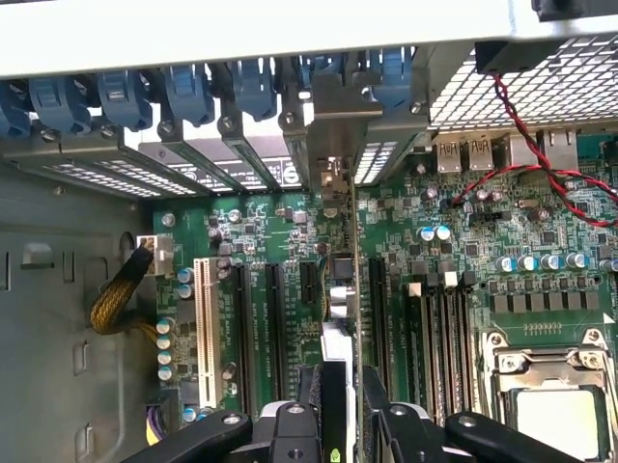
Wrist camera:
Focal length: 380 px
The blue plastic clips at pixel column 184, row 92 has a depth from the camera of 11.1 centimetres.
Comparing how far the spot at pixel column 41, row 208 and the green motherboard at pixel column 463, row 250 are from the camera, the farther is the green motherboard at pixel column 463, row 250.
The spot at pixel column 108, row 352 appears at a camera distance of 19.6 centimetres.
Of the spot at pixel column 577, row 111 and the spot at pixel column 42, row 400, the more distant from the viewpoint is the spot at pixel column 577, row 111.
